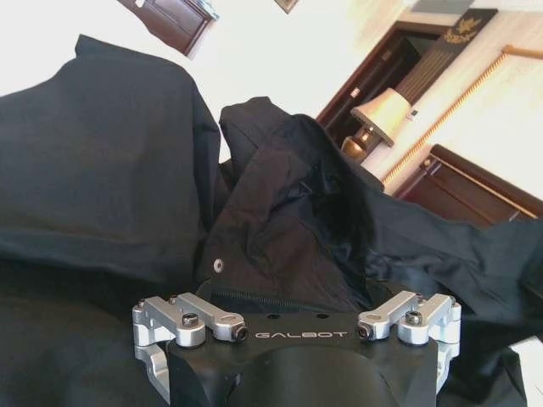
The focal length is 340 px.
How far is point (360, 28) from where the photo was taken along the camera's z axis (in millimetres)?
3539

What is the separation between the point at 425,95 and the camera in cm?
274.4

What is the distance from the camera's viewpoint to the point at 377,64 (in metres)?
3.655

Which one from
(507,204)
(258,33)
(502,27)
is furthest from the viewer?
(258,33)

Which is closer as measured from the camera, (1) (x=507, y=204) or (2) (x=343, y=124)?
(1) (x=507, y=204)

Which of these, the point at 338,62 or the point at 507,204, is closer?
the point at 507,204

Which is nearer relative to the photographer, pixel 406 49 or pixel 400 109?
pixel 400 109

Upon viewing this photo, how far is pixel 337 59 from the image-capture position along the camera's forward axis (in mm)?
3654

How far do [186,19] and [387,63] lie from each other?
86.40 inches

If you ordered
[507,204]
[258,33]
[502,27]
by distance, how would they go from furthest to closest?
[258,33], [502,27], [507,204]

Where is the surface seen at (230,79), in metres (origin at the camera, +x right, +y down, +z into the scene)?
(-0.449, -1.340, 3.473)

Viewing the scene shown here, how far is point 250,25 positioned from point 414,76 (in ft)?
5.350

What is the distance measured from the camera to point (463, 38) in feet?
8.784

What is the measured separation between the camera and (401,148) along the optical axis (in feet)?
8.776

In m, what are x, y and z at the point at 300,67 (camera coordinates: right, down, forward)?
(0.295, -1.516, 3.596)

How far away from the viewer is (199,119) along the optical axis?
22.3 cm

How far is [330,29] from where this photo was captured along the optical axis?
3468mm

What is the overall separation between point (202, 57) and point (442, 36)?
2211mm

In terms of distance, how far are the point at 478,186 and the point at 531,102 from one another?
634 mm

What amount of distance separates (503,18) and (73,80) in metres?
3.251

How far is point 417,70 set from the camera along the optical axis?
2.924 metres

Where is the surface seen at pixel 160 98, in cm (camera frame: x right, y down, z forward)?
(-6.4, -6.2, 19.0)

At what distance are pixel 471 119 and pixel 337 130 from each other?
1764 millimetres
